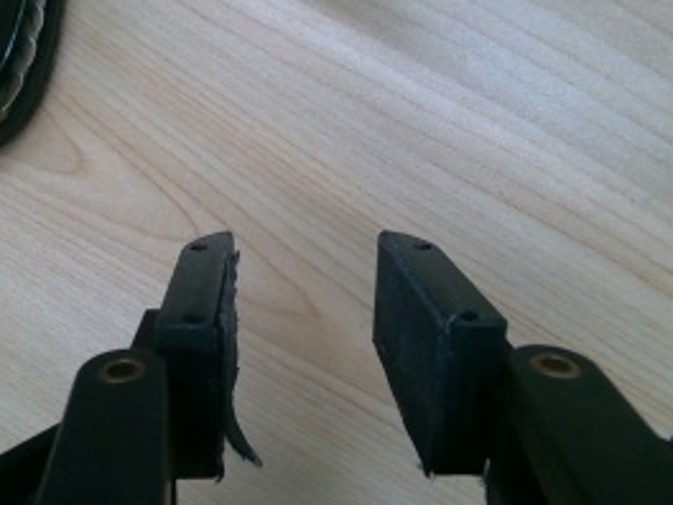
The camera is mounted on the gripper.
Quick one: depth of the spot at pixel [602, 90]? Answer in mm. It's about 165 mm away.
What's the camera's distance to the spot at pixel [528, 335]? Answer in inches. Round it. Depth: 6 in.
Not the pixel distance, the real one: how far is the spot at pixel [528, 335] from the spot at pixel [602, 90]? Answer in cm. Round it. My estimate is 7 cm.
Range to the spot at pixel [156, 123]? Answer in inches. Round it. Depth: 6 in.
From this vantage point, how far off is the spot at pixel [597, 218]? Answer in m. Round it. Its depth is about 0.17 m.
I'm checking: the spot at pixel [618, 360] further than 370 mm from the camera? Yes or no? no
